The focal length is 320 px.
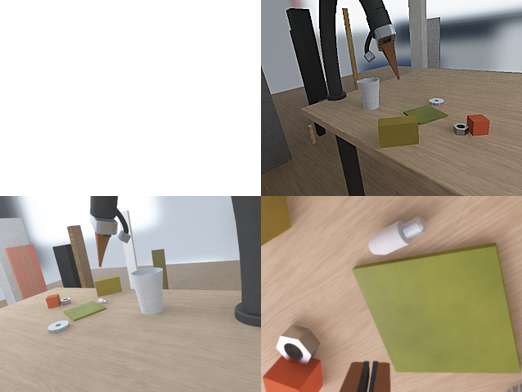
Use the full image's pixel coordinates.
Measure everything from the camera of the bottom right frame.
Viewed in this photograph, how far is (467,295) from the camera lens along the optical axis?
0.690ft

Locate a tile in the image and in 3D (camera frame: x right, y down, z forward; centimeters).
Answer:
(442, 311), at (3.6, 1.2, 22.4)

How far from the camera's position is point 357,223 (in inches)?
8.52

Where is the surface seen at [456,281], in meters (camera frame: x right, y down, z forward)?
(0.042, -0.008, 0.207)

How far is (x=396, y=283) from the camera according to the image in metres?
0.225

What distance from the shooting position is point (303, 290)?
26.9cm

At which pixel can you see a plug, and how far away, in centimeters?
(396, 236), 19.4 centimeters

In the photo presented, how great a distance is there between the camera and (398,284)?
225mm

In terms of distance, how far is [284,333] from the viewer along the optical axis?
0.289 m

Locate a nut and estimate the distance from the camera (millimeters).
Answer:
(300,340), 282 millimeters

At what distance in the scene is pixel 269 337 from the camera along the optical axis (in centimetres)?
32.2

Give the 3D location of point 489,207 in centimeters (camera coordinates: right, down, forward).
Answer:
(5.6, -4.9, 18.1)

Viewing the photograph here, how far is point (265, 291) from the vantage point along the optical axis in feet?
0.941
